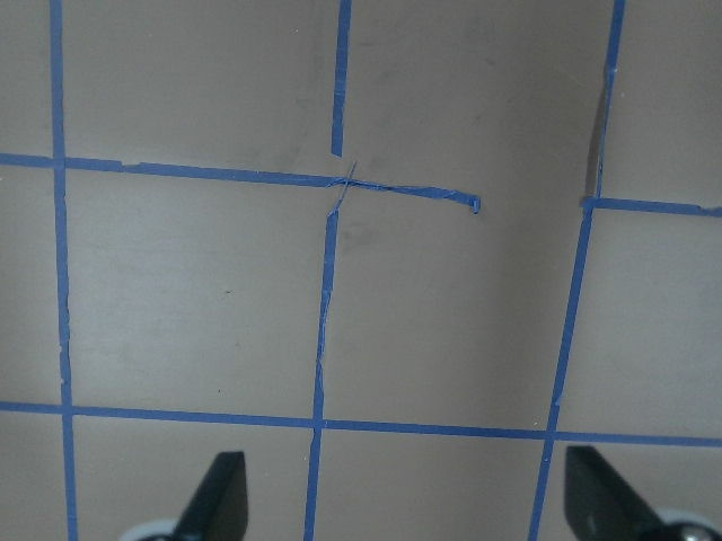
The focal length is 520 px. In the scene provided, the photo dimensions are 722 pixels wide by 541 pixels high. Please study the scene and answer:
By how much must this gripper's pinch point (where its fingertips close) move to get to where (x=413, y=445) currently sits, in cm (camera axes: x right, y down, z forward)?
(4.0, 12.0, 37.4)

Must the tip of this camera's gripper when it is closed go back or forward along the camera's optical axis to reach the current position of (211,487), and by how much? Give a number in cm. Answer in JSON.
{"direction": "back", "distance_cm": 3.7}

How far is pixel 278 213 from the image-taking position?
48.1 cm

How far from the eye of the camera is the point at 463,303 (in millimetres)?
505

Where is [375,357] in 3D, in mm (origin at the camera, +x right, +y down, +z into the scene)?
(12, 84, 513)

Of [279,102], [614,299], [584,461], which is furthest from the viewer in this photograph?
[614,299]

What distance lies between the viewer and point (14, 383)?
19.91 inches

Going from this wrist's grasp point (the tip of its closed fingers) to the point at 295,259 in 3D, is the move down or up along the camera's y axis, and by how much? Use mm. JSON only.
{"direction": "up", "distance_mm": 69}

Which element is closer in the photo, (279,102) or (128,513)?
(279,102)

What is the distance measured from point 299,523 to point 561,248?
0.39 metres

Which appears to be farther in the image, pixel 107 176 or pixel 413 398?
pixel 413 398

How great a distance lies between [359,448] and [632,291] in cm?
31.1

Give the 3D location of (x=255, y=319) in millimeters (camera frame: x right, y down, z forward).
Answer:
(-102, 45, 501)

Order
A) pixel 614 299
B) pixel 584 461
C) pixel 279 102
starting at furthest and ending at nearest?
pixel 614 299, pixel 279 102, pixel 584 461

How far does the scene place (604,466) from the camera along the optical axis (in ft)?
0.43

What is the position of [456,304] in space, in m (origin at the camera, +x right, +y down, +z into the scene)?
(0.090, 0.032, 0.505)

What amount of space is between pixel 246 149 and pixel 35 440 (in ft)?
1.18

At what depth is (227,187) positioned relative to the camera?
1.555 feet

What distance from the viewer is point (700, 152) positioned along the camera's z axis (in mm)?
483

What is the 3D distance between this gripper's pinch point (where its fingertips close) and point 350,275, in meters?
0.34

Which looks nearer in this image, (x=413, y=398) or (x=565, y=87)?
(x=565, y=87)

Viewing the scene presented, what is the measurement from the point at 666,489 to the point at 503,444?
0.617ft

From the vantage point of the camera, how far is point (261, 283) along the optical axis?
494 millimetres

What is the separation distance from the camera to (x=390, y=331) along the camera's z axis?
508mm

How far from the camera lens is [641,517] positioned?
110mm

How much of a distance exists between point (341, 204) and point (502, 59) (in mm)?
191

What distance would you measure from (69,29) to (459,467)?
21.50 inches
